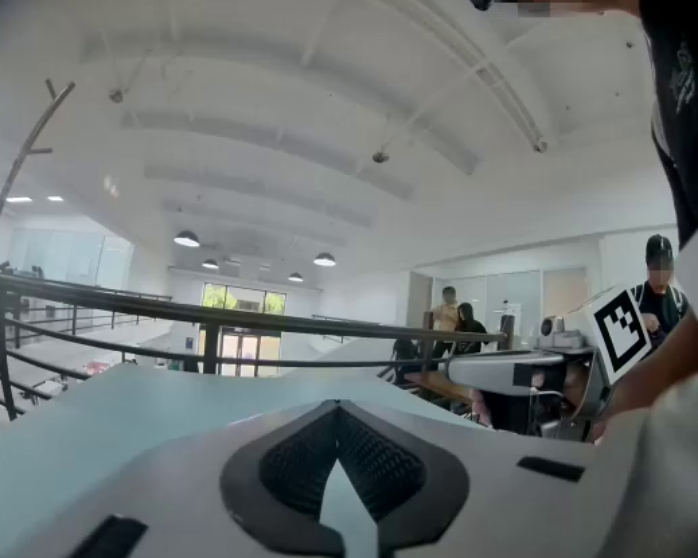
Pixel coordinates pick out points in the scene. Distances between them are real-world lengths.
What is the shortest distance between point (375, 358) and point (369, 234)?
3571 mm

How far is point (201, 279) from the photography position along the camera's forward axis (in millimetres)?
5595

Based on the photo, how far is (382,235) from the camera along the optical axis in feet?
16.475

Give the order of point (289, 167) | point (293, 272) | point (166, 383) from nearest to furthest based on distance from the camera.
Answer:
point (166, 383), point (289, 167), point (293, 272)

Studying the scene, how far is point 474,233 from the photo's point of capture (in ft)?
10.480

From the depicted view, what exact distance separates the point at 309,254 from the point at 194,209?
364.4 centimetres

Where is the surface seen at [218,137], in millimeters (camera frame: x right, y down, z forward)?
(-2198, -2523, 2807)

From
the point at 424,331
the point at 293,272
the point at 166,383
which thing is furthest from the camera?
the point at 293,272

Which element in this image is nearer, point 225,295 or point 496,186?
point 496,186

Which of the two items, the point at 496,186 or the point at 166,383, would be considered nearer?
the point at 166,383

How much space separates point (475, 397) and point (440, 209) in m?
4.268

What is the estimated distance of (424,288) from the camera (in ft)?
16.500

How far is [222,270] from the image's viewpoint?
593.6cm

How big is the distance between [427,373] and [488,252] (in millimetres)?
2516

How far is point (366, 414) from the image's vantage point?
0.084 metres

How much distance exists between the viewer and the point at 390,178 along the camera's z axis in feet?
12.550

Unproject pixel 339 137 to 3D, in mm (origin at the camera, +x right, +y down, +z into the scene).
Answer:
(-128, -2348, 3062)

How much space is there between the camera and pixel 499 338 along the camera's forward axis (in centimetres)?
219.9

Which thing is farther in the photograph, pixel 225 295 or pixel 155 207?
pixel 225 295

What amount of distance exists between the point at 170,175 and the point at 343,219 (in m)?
4.022

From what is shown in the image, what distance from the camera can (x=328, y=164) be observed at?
3.528 meters

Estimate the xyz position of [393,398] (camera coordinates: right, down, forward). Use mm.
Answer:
(196, 506, 773)

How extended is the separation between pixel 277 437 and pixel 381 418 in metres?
0.046
